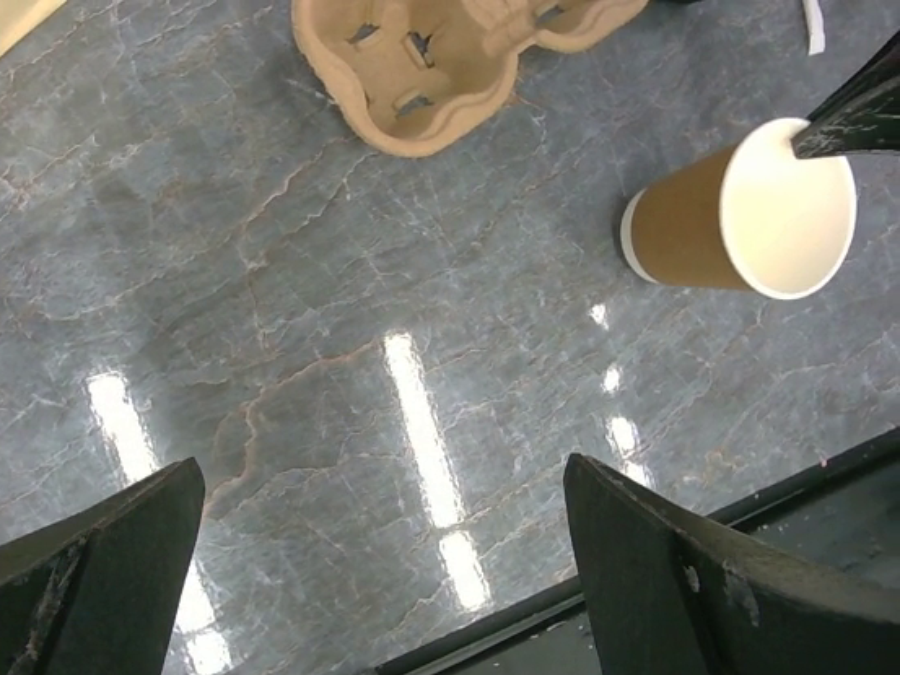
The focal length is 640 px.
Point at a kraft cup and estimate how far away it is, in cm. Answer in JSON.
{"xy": [757, 218], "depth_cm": 33.9}
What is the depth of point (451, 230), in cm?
37.2
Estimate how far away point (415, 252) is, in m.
0.366
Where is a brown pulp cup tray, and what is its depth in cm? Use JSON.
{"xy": [417, 72], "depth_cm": 35.6}
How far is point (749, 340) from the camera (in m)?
0.442
